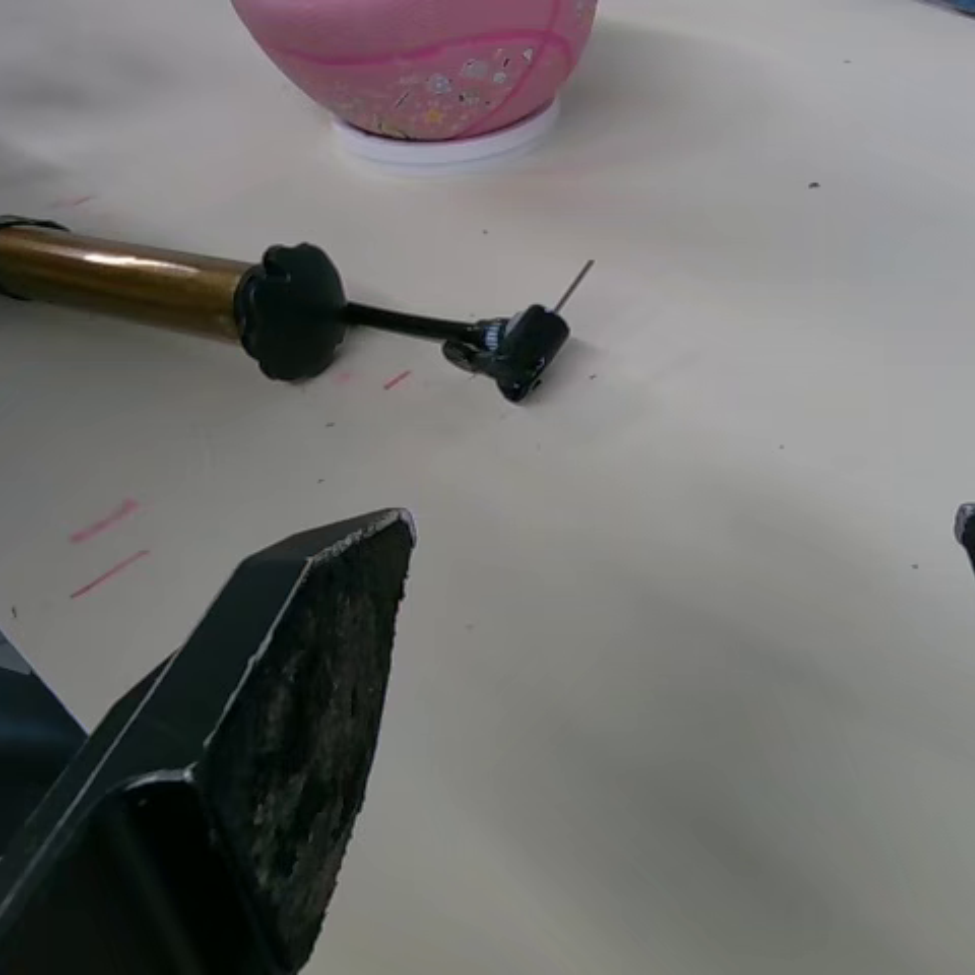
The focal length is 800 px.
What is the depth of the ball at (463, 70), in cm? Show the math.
True size ≈ 12.6 cm
Edges: (281, 70), (571, 70)
Size in the image = 571 − 281 = 290 px
Depth = focal length × true size ÷ size in the image = 800 × 12.6 ÷ 290 = 34.8 cm
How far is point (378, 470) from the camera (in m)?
0.24
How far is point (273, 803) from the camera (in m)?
0.06
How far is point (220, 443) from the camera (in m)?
0.25
